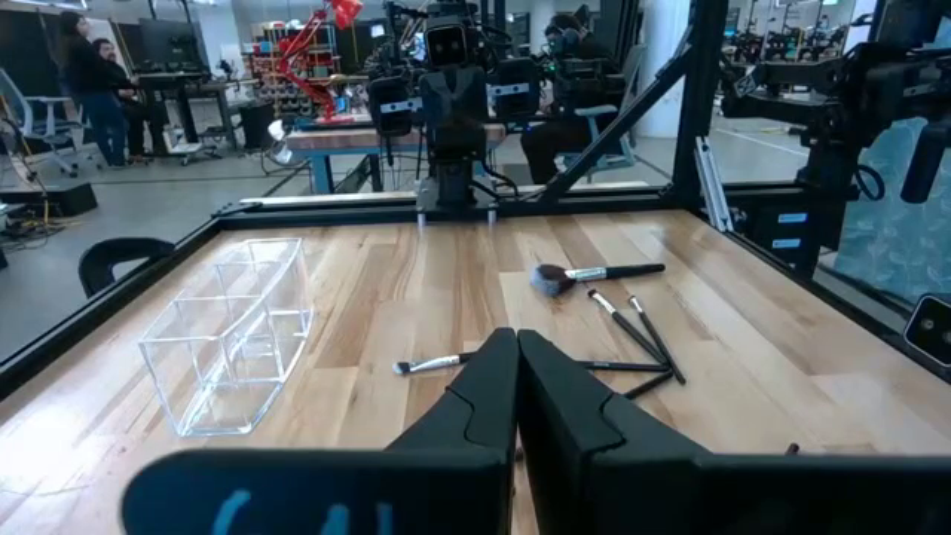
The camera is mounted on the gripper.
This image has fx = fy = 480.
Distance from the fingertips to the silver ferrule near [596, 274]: 43.9 cm.
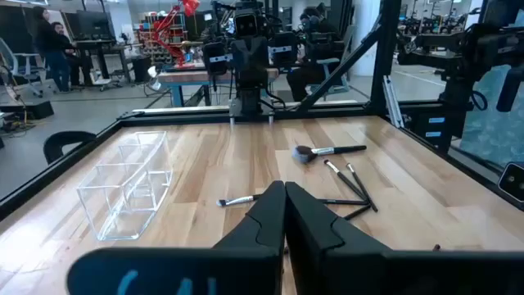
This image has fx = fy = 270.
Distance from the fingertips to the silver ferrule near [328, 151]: 43.9 cm.
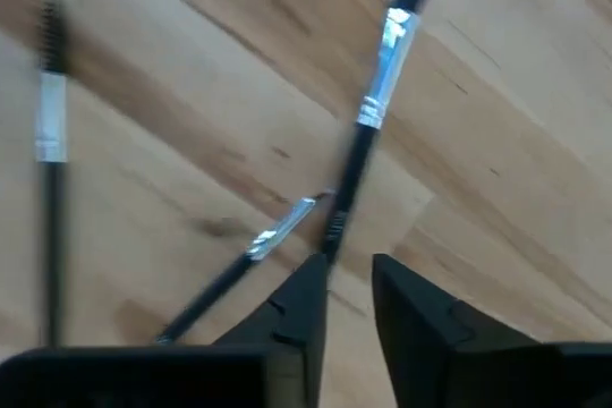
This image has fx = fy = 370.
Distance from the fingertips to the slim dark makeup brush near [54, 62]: 12.3 cm.
